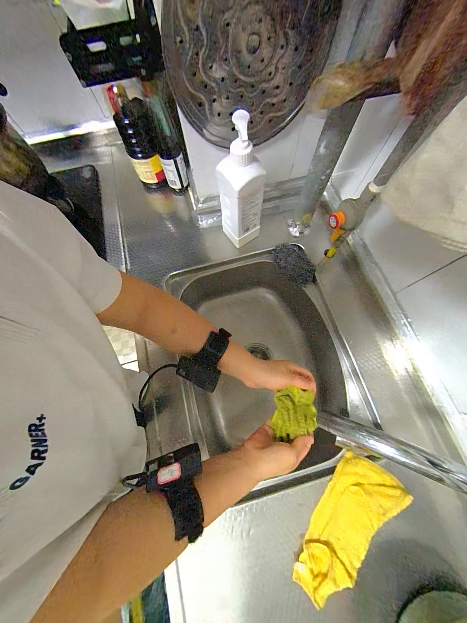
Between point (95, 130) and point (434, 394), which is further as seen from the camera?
point (95, 130)

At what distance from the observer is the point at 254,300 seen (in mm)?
724

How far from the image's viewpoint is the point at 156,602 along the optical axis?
1.676 feet

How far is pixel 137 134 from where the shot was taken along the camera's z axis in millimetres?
550

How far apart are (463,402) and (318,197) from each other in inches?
19.46

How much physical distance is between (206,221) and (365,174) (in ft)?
1.385

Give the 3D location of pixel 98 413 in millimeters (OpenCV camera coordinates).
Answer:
(-162, 122, 252)

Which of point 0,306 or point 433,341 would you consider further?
point 433,341

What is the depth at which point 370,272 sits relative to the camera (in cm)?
53.8

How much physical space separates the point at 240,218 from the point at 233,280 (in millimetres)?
205

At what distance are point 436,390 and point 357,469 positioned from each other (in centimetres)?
22.3

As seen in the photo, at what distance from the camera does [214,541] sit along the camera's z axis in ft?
1.289

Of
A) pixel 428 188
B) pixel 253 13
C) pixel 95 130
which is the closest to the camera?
pixel 428 188

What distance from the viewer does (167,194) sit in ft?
2.227

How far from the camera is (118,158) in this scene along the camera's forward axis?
78.4 centimetres

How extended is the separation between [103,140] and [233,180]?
0.675 metres

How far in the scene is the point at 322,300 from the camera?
1.864 ft

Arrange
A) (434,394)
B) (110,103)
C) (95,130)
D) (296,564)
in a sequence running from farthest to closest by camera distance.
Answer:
(95,130) → (110,103) → (434,394) → (296,564)

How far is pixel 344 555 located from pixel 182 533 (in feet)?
1.090

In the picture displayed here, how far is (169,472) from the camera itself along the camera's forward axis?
0.266 metres

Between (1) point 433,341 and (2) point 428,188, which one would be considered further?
(1) point 433,341

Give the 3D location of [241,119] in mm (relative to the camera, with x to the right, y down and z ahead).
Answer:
(13, -312, 342)

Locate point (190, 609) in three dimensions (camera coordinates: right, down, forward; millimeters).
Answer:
(-73, 505, 356)
